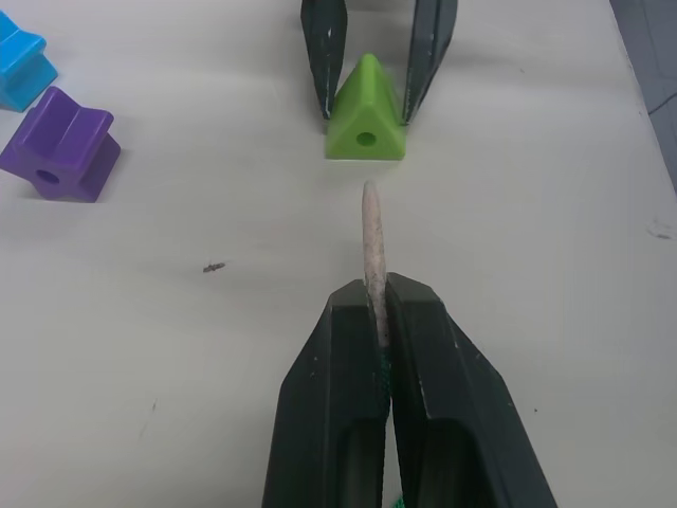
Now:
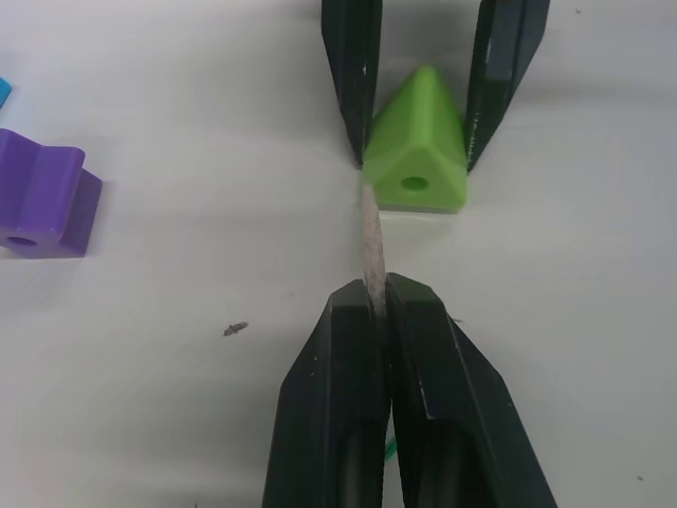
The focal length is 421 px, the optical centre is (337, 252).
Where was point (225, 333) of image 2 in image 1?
[205, 270]
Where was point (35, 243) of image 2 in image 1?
[58, 181]
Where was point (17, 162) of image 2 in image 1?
[59, 113]
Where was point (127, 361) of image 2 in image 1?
[118, 284]
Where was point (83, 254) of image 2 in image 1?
[95, 201]
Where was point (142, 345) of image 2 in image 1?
[133, 273]
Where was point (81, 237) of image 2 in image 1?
[97, 185]
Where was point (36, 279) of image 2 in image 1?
[52, 216]
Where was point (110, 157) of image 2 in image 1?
[132, 130]
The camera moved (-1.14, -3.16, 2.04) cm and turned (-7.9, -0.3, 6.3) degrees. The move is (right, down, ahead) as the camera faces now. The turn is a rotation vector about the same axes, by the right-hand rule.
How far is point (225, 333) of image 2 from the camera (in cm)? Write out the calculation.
Same point in image 1: (205, 270)
Lens distortion: small
Corrected for the turn = (205, 270) rotated by (7.9, 0.3, -6.3) degrees = (207, 226)
Parallax in y = 226 - 333 = -107 px
Pixels from centre = 226 - 252 = -26 px
Depth = (focal length × move down - pixels from centre × move ahead) / parallax = (421 × (-3.16) - (-26) × 2.04) / (-107) = (-1330.36 - (-53.04)) / (-107) = -1277.32 / (-107) = 11.9 cm
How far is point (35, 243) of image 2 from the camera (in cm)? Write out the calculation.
Same point in image 1: (58, 181)
Lens distortion: small
Corrected for the turn = (58, 181) rotated by (7.9, 0.3, -6.3) degrees = (44, 152)
Parallax in y = 152 - 243 = -91 px
Pixels from centre = 152 - 252 = -100 px
Depth = (focal length × move down - pixels from centre × move ahead) / parallax = (421 × (-3.16) - (-100) × 2.04) / (-91) = (-1330.36 - (-204)) / (-91) = -1126.36 / (-91) = 12.4 cm
